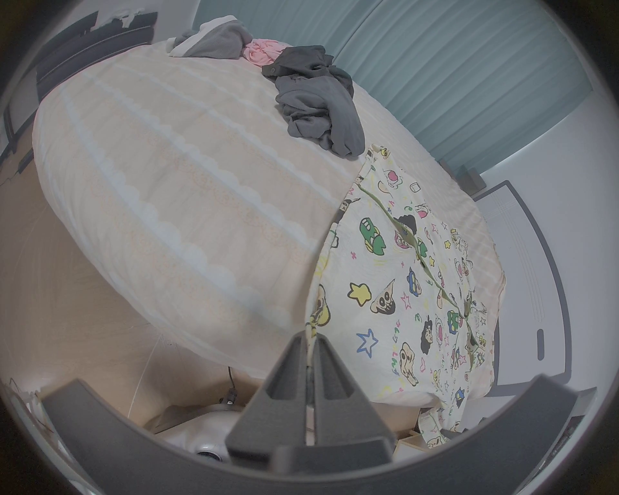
Please report the distance between the lens and the spot at column 253, row 336. (in cm) Leave out the unit.
12.3

What depth does the camera see the spot at column 222, row 253 at, in cm? Leave out the unit.
12.8

I need to know: is the spot at column 435, row 261 over 70 cm from the camera? (yes/no)
No.

What's the depth of the spot at column 235, row 312 in this frame, in cm? Leave out the unit.
12.1

